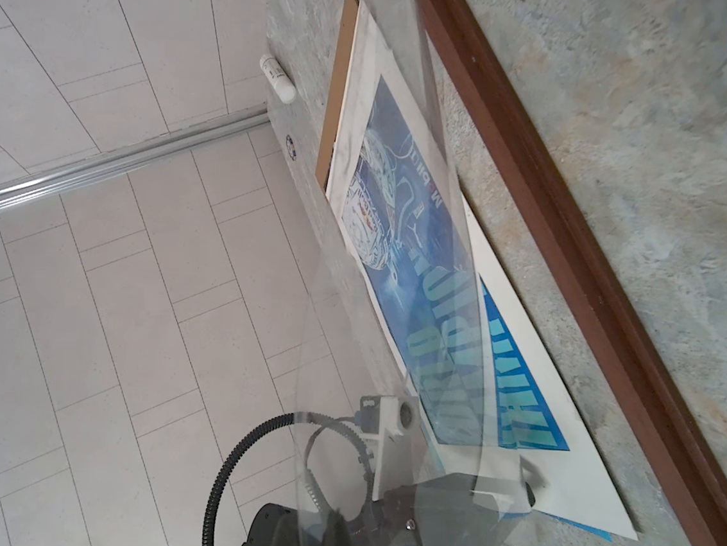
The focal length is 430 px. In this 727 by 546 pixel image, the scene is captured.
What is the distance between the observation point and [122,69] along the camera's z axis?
65.4 centimetres

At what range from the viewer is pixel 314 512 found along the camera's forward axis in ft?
0.274

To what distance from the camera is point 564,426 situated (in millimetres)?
305

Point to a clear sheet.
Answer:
(393, 311)

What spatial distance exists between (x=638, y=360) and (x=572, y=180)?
0.090 m

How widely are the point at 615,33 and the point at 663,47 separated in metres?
0.021

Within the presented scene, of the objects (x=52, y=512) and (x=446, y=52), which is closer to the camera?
(x=446, y=52)

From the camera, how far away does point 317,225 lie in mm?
796

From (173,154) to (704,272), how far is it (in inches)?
35.05

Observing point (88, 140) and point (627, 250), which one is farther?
point (88, 140)

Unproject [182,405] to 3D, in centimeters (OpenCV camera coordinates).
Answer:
(-34.1, 23.4, 77.0)

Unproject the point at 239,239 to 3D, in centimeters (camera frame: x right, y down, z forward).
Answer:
(-25.8, -6.1, 86.3)

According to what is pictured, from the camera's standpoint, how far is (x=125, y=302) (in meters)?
0.785

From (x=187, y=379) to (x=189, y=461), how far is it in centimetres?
13.7

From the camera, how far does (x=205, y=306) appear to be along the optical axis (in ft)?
2.689

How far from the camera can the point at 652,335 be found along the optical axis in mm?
222

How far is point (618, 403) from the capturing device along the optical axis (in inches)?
9.25

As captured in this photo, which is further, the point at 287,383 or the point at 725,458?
the point at 287,383
